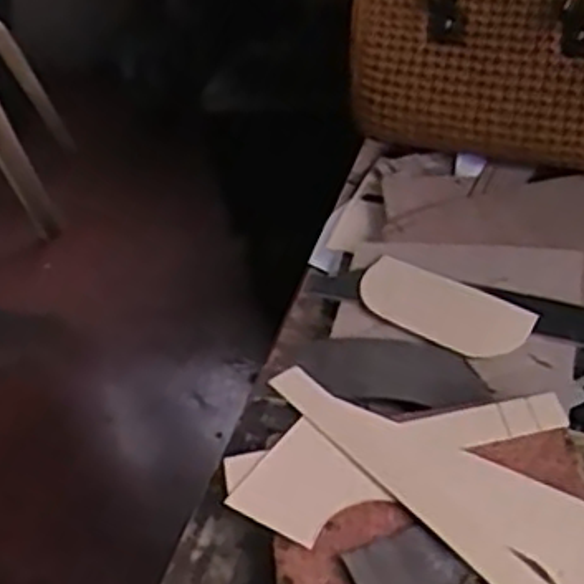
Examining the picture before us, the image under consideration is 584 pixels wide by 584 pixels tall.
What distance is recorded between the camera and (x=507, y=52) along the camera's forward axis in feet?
2.740

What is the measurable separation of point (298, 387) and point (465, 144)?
358 millimetres

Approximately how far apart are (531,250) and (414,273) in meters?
0.092

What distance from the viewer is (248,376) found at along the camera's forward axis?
6.444 ft

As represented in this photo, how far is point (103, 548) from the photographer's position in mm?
1783

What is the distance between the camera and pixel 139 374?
2.007 metres

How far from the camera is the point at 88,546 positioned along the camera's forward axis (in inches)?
70.69

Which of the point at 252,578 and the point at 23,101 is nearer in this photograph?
the point at 252,578

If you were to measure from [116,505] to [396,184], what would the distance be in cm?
119.4

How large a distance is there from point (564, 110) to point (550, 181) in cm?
6.2

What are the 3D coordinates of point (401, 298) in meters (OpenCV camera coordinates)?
(0.083, 0.005, 0.715)

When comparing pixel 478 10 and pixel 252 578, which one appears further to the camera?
pixel 478 10

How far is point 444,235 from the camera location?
0.760 m

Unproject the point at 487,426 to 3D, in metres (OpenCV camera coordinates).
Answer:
(0.120, 0.083, 0.575)

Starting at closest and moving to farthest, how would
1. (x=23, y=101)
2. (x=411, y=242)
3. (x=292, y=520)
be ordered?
(x=292, y=520) → (x=411, y=242) → (x=23, y=101)

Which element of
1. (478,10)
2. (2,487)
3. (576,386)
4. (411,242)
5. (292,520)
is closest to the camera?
(292,520)

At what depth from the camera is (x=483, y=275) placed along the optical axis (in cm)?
72.0

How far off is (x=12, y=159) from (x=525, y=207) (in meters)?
1.877

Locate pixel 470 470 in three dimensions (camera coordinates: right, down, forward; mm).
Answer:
(105, 105, 551)

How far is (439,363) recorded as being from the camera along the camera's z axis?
66.9 centimetres

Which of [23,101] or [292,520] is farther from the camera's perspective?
[23,101]

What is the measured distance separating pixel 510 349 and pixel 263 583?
0.813 ft

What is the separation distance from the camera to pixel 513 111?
838mm
